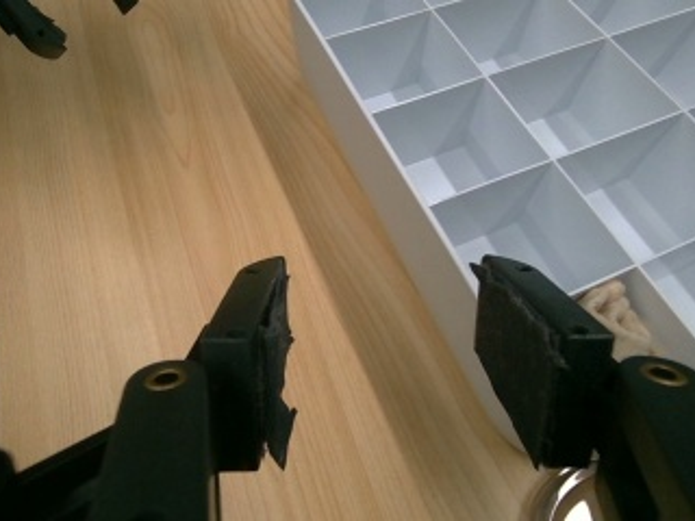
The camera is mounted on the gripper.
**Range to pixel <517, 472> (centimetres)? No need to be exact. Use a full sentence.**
In camera coordinates, pixel <517, 472> has a depth of 22 cm.

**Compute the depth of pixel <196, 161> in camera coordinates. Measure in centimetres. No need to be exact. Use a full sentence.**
In this image, the depth of pixel <196, 161> is roughly 30 cm.

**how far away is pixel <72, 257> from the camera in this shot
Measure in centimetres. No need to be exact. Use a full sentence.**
The range from the camera to pixel <72, 257> is 27 cm.

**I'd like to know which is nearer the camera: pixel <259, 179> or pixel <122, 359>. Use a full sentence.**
Checking pixel <259, 179> against pixel <122, 359>, the one with less depth is pixel <122, 359>.

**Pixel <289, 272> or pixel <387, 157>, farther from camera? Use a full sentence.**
Comparing how far pixel <289, 272> and pixel <387, 157> are from the camera, the farther is pixel <289, 272>.

